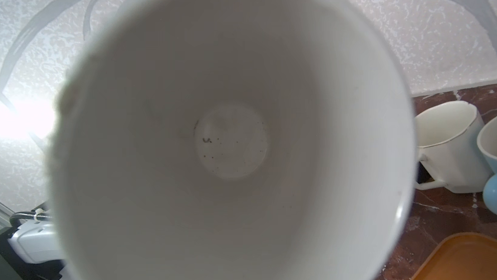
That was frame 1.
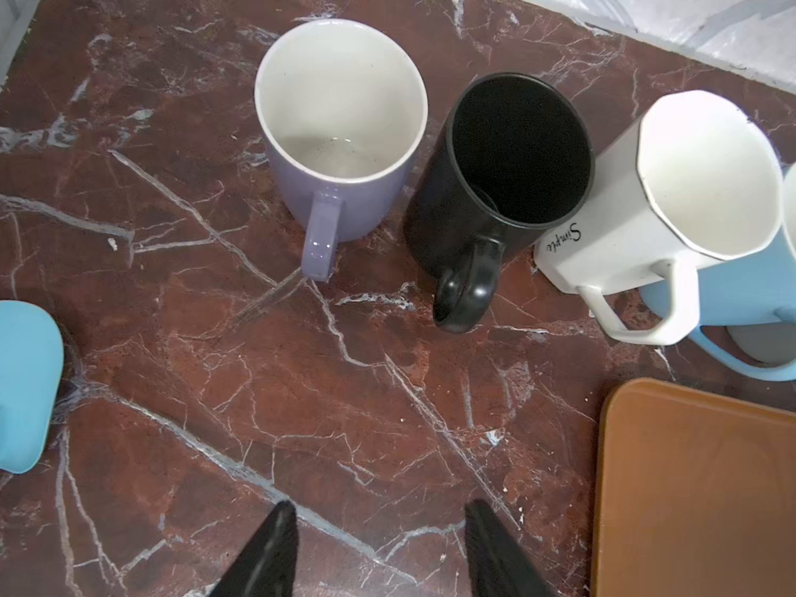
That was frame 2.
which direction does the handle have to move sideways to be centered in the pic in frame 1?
left
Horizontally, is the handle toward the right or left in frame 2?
right
